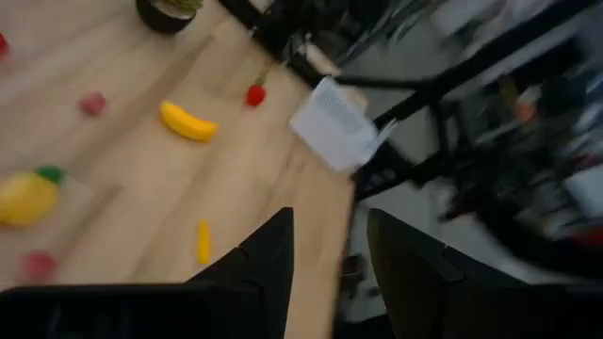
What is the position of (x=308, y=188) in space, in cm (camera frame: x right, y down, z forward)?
(1.0, 3.4, 64.6)

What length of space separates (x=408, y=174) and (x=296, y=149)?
452 mm

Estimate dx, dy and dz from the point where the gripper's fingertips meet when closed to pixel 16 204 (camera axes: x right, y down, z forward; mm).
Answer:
(-296, 13, 191)

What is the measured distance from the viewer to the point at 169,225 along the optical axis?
428 mm

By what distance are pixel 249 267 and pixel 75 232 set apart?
1.283ft

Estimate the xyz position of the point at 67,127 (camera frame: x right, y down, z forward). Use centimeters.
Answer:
(-30.8, -5.9, 39.3)

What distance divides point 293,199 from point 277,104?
0.23 metres

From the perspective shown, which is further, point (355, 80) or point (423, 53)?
point (423, 53)

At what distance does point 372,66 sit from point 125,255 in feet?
10.74

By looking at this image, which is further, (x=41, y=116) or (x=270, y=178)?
(x=270, y=178)

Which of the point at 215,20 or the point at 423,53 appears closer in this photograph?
the point at 215,20

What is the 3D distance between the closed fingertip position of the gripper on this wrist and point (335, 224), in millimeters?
558

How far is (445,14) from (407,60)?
184.6 centimetres

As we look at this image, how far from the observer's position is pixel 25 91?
0.38 m

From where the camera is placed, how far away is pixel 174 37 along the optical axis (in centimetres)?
57.4

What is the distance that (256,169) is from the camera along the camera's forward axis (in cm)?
57.4

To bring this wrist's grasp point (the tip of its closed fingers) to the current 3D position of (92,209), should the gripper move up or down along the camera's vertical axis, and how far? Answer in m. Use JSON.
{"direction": "down", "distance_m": 0.027}

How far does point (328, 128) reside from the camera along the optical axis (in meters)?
0.67

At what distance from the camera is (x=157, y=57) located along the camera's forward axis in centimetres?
52.9

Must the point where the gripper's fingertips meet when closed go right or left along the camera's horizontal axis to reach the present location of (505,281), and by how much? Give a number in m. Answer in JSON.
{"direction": "right", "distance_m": 0.029}

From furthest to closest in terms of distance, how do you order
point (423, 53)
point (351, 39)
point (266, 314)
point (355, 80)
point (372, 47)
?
point (423, 53), point (372, 47), point (355, 80), point (351, 39), point (266, 314)

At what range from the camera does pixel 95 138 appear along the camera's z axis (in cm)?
41.1

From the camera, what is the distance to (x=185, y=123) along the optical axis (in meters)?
0.48

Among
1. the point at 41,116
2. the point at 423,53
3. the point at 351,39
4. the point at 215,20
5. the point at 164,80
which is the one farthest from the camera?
the point at 423,53

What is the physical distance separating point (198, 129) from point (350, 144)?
1.101 ft

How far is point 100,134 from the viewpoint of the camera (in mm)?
417

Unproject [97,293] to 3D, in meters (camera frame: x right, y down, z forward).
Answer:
(-0.024, 0.014, 0.034)
